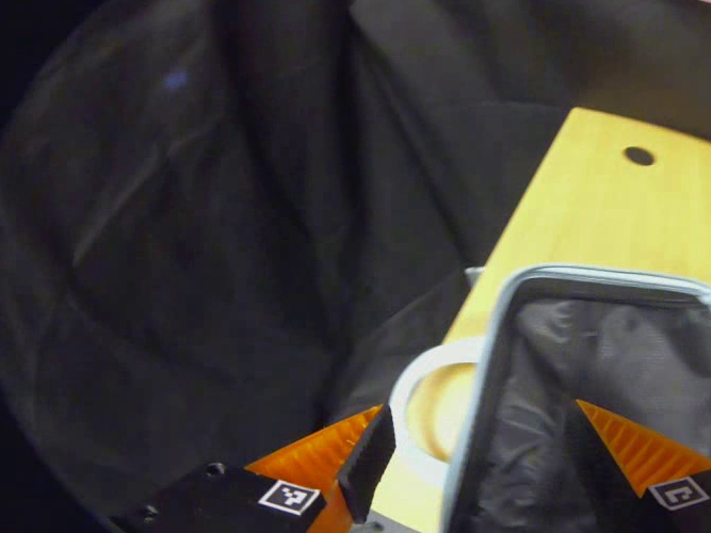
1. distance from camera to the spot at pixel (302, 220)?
~0.615 m
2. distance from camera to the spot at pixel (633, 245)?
~0.308 m
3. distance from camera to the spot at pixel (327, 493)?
~0.076 m
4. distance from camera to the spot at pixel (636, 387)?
~0.188 m
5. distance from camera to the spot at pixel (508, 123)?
~0.610 m
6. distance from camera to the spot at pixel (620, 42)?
~0.308 m
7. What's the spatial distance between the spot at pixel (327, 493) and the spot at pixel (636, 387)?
~0.261 m
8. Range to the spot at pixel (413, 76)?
~0.590 m
